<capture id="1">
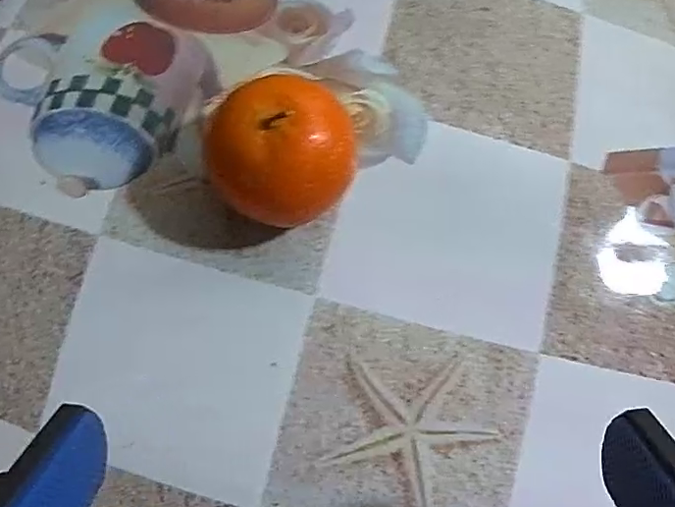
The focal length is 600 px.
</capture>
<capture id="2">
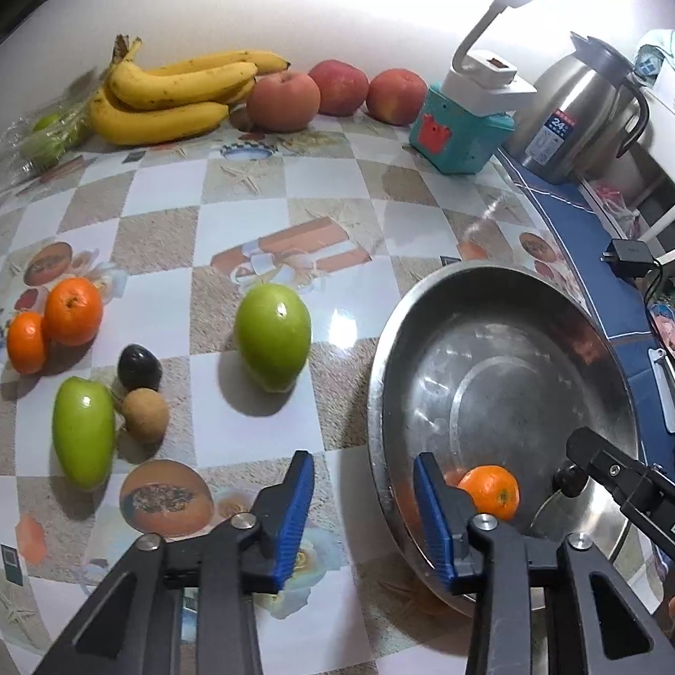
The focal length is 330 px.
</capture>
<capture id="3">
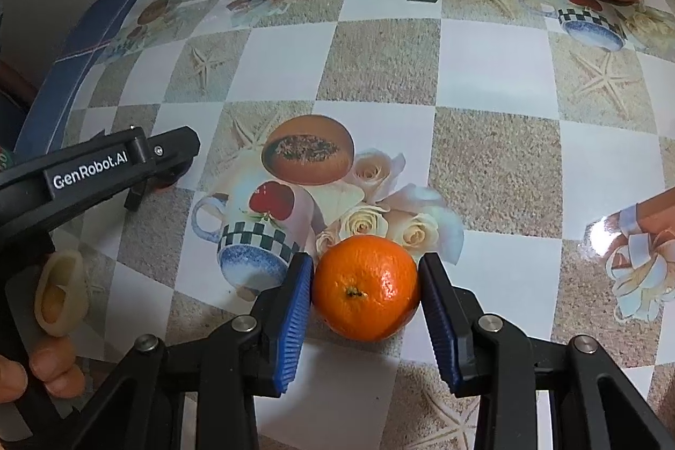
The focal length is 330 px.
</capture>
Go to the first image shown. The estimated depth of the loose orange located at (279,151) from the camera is 14 centimetres.
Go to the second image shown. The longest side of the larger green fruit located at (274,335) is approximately 5 centimetres.
